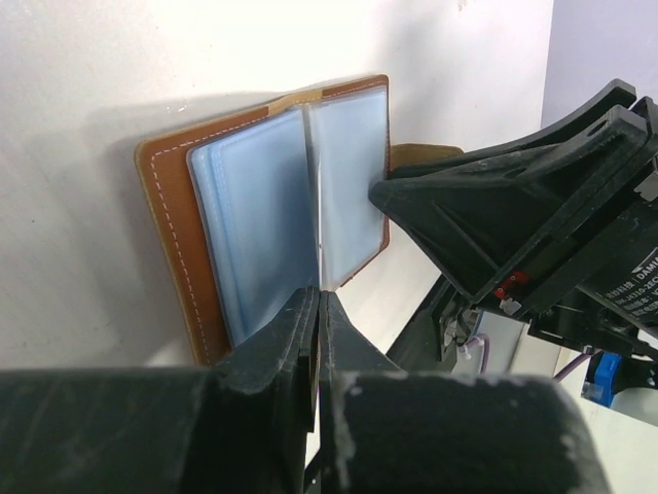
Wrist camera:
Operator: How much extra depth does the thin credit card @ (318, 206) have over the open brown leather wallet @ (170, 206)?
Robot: 0.060 m
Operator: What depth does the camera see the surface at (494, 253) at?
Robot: 0.196 m
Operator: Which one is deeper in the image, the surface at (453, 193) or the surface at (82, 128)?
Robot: the surface at (453, 193)
